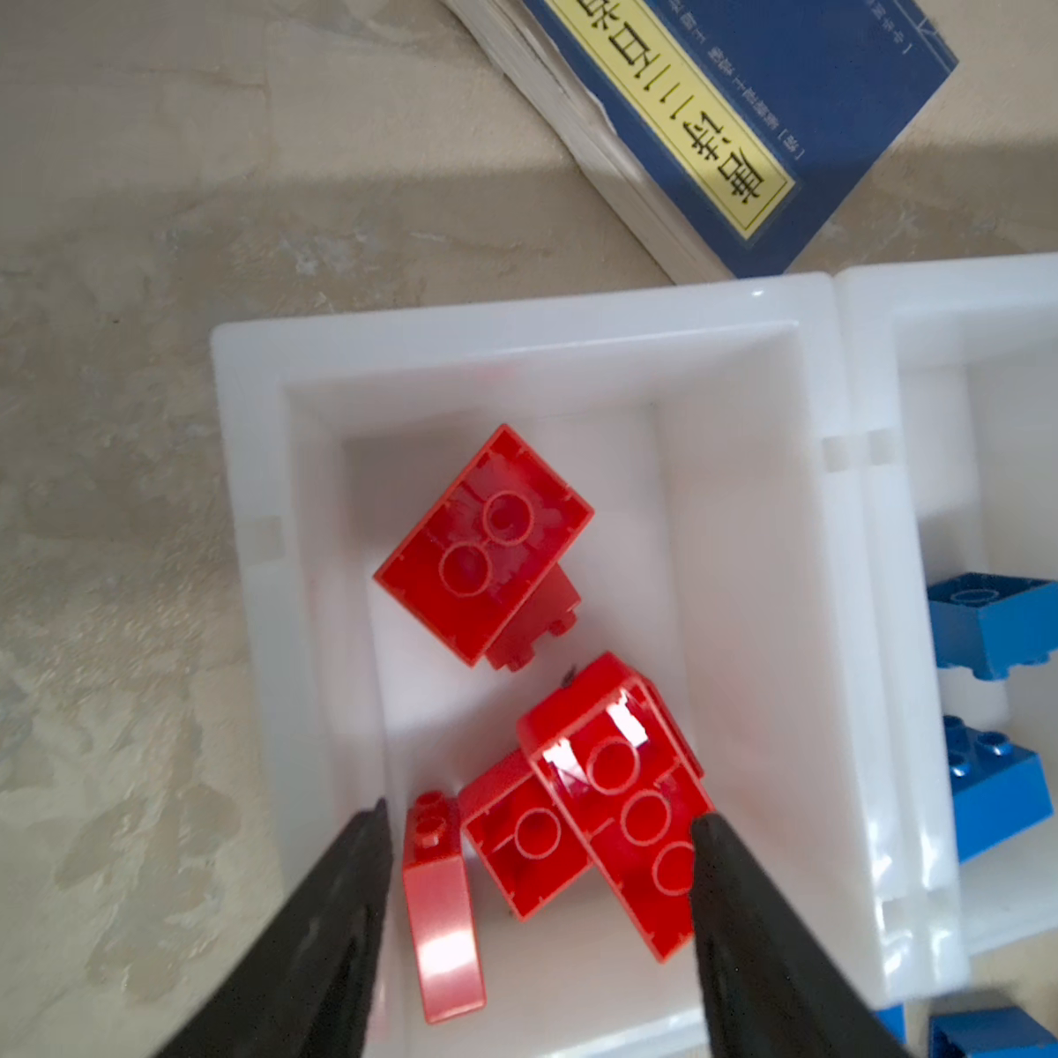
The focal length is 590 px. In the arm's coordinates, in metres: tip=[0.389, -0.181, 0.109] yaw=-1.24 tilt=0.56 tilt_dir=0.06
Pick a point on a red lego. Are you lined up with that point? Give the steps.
Red lego: at (475, 575)
Going straight down, the gripper lands at: (491, 712)
Offset right in the image: about -0.007 m
Offset up in the image: about 0.041 m
Image right, in the arm's axes = (cos(yaw), sin(yaw)) = (cos(-1.24), sin(-1.24)) = (0.325, -0.946)
Image up, in the arm's axes = (-sin(yaw), cos(yaw)) = (0.946, 0.325)
Move = offset right * image right + offset up * image up = -0.007 * (0.325, -0.946) + 0.041 * (0.946, 0.325) = (0.037, 0.020) m
Target = tip + move = (0.389, -0.181) + (0.037, 0.020) = (0.426, -0.161) m
Distance to move = sqrt(0.037^2 + 0.020^2) = 0.042 m
Lined up (within 0.02 m)? 0.042 >= 0.02, so no
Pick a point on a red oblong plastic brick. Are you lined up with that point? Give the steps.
Red oblong plastic brick: at (615, 765)
Going straight down, the gripper lands at: (491, 712)
Offset right in the image: about 0.027 m
Offset up in the image: about -0.003 m
Image right, in the arm's axes = (cos(yaw), sin(yaw)) = (cos(-1.24), sin(-1.24)) = (0.325, -0.946)
Image up, in the arm's axes = (-sin(yaw), cos(yaw)) = (0.946, 0.325)
Move = offset right * image right + offset up * image up = 0.027 * (0.325, -0.946) + (-0.003) * (0.946, 0.325) = (0.006, -0.027) m
Target = tip + move = (0.389, -0.181) + (0.006, -0.027) = (0.395, -0.208) m
Distance to move = sqrt(0.006^2 + (-0.027)^2) = 0.028 m
Lined up (within 0.02 m)? 0.028 >= 0.02, so no
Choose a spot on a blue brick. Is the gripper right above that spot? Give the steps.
Blue brick: at (998, 619)
Going straight down, the gripper lands at: (491, 712)
Offset right in the image: about 0.150 m
Offset up in the image: about 0.027 m
Image right, in the arm's axes = (cos(yaw), sin(yaw)) = (cos(-1.24), sin(-1.24)) = (0.325, -0.946)
Image up, in the arm's axes = (-sin(yaw), cos(yaw)) = (0.946, 0.325)
Move = offset right * image right + offset up * image up = 0.150 * (0.325, -0.946) + 0.027 * (0.946, 0.325) = (0.074, -0.133) m
Target = tip + move = (0.389, -0.181) + (0.074, -0.133) = (0.463, -0.314) m
Distance to move = sqrt(0.074^2 + (-0.133)^2) = 0.152 m
Lined up (within 0.02 m)? 0.152 >= 0.02, so no
